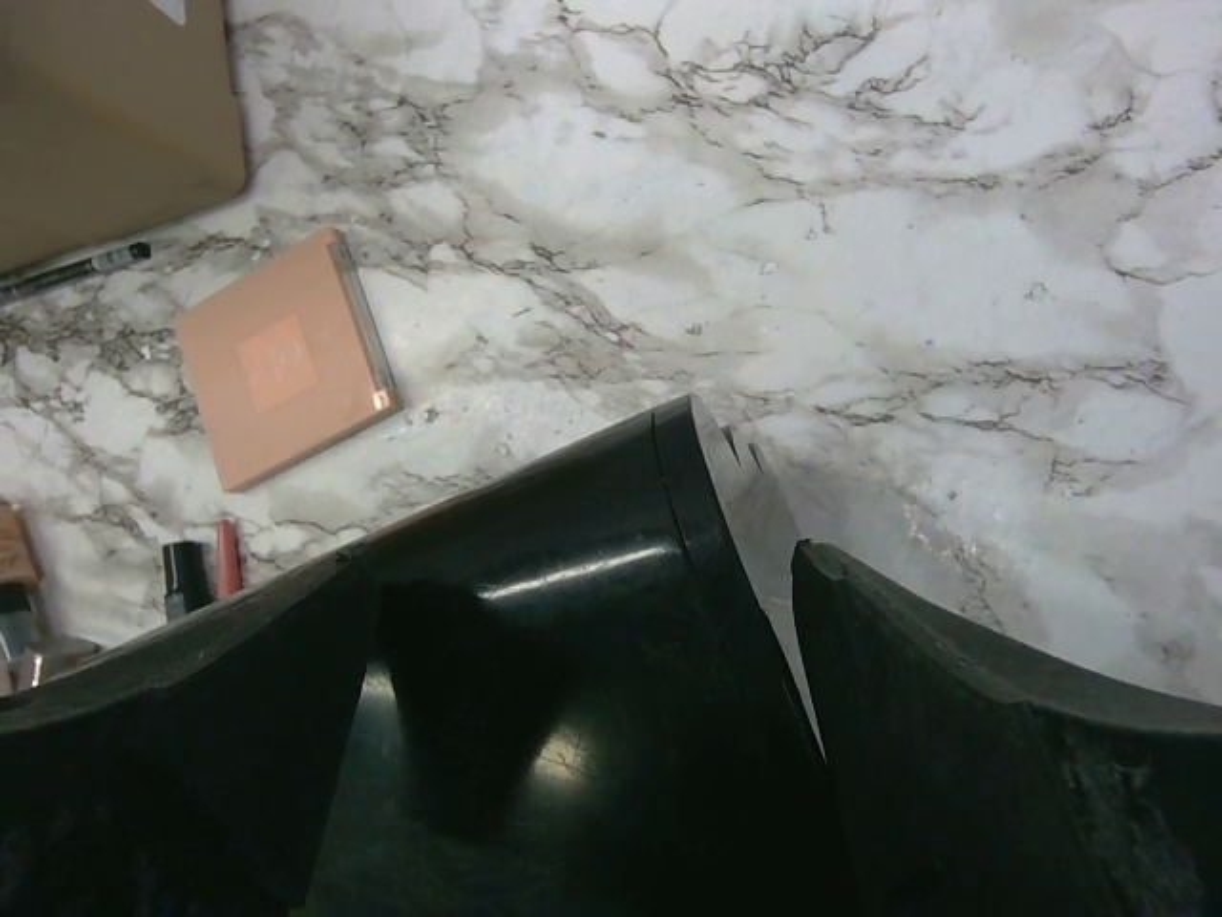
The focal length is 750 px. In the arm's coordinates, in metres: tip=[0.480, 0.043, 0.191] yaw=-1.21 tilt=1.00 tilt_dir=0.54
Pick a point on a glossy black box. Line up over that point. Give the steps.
Glossy black box: pixel (556, 747)
Going straight down, the gripper lands at: (592, 561)
Error right in the picture: about -0.009 m
Error up in the picture: about -0.037 m
Picture right, in the arm's axes = (cos(yaw), sin(yaw)) = (cos(-1.21), sin(-1.21)) = (0.353, -0.936)
Picture up, in the arm's axes = (-sin(yaw), cos(yaw)) = (0.936, 0.353)
Move = error right * picture right + error up * picture up = -0.009 * (0.353, -0.936) + (-0.037) * (0.936, 0.353) = (-0.038, -0.005) m
Target = tip + move = (0.480, 0.043) + (-0.038, -0.005) = (0.442, 0.038) m
Length of the move = sqrt((-0.038)^2 + (-0.005)^2) = 0.038 m
Lined up before the move (within 0.02 m)? 0.038 >= 0.02, so no
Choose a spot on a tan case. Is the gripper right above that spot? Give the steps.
Tan case: pixel (105, 106)
Going straight down, the gripper lands at: (592, 561)
Error right in the picture: about -0.238 m
Error up in the picture: about 0.189 m
Picture right, in the arm's axes = (cos(yaw), sin(yaw)) = (cos(-1.21), sin(-1.21)) = (0.353, -0.936)
Picture up, in the arm's axes = (-sin(yaw), cos(yaw)) = (0.936, 0.353)
Move = error right * picture right + error up * picture up = -0.238 * (0.353, -0.936) + 0.189 * (0.936, 0.353) = (0.093, 0.289) m
Target = tip + move = (0.480, 0.043) + (0.093, 0.289) = (0.573, 0.332) m
Length of the move = sqrt(0.093^2 + 0.289^2) = 0.304 m
Lined up (within 0.02 m)? 0.304 >= 0.02, so no
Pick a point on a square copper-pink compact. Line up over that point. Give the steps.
Square copper-pink compact: pixel (289, 379)
Going straight down, the gripper lands at: (592, 561)
Error right in the picture: about -0.210 m
Error up in the picture: about 0.088 m
Picture right, in the arm's axes = (cos(yaw), sin(yaw)) = (cos(-1.21), sin(-1.21)) = (0.353, -0.936)
Picture up, in the arm's axes = (-sin(yaw), cos(yaw)) = (0.936, 0.353)
Move = error right * picture right + error up * picture up = -0.210 * (0.353, -0.936) + 0.088 * (0.936, 0.353) = (0.008, 0.228) m
Target = tip + move = (0.480, 0.043) + (0.008, 0.228) = (0.488, 0.271) m
Length of the move = sqrt(0.008^2 + 0.228^2) = 0.228 m
Lined up before the move (within 0.02 m)? 0.228 >= 0.02, so no
